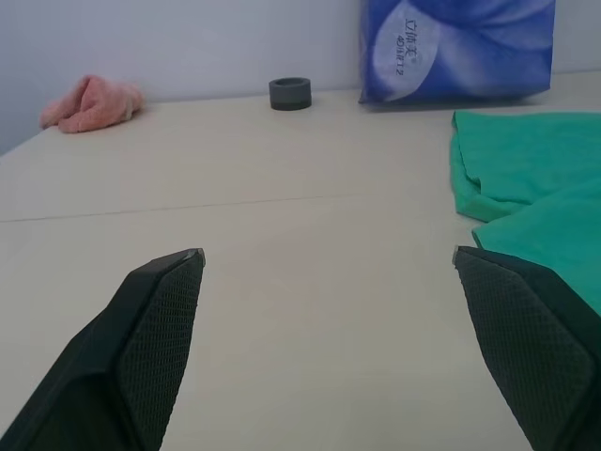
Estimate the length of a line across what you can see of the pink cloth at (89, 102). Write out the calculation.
Physical span ≈ 15.5 cm
Edge pixels: (40, 115), (139, 91)
Apparent span = sqrt((139 - 40)^2 + (115 - 91)^2) = 102 px
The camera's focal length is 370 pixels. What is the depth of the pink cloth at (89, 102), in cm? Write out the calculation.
Depth = focal length * physical span / apparent span = 370 * 15.5 / 102 = 56.2 cm
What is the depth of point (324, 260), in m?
0.236
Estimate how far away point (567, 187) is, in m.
0.289
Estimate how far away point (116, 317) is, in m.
0.065
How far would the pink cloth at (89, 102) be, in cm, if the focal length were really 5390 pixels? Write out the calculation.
Depth = focal length * physical span / apparent span = 5390 * 15.5 / 102 = 819.1 cm
